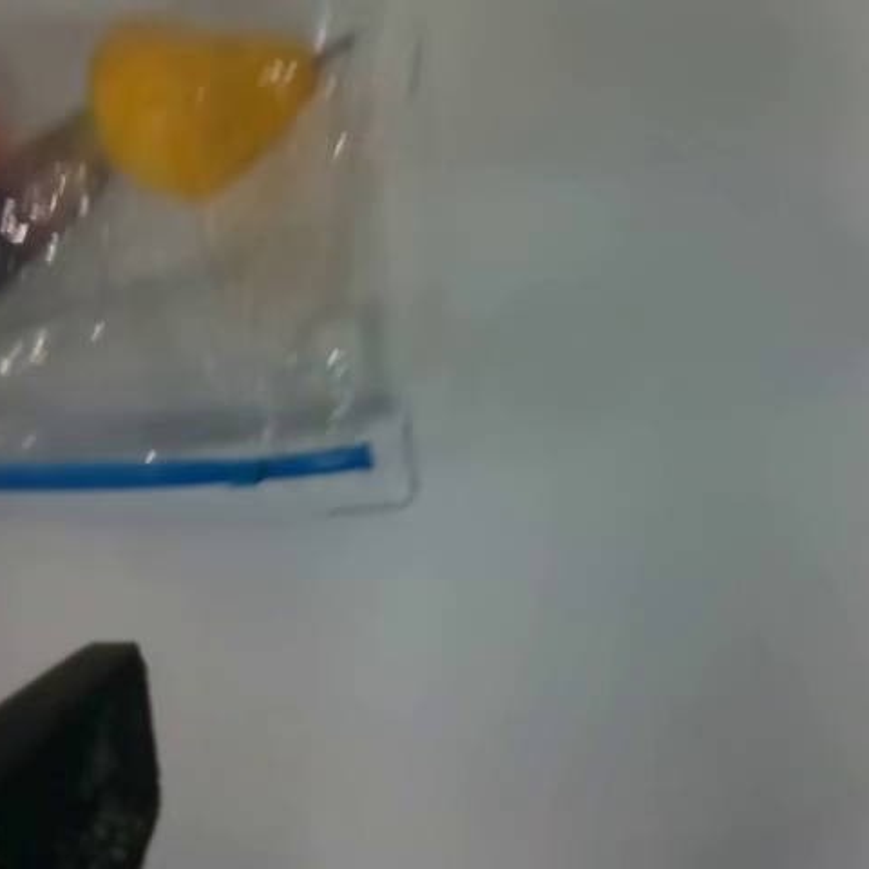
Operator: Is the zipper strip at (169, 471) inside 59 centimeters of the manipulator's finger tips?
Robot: yes
